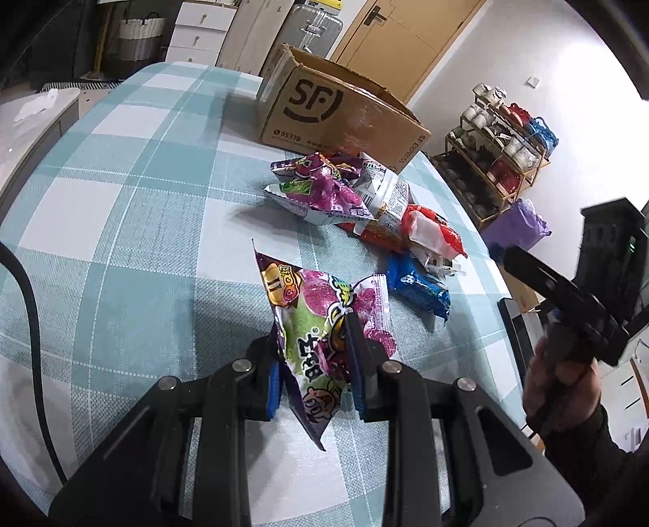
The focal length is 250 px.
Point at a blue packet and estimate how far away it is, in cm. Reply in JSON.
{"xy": [409, 280], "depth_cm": 21.8}
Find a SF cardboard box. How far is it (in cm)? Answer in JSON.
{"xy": [314, 105], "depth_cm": 24.6}
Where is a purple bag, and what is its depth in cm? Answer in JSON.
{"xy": [519, 226], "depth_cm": 123.5}
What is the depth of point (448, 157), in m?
1.812
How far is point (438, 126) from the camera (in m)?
2.113
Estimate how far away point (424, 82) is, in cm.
212.1
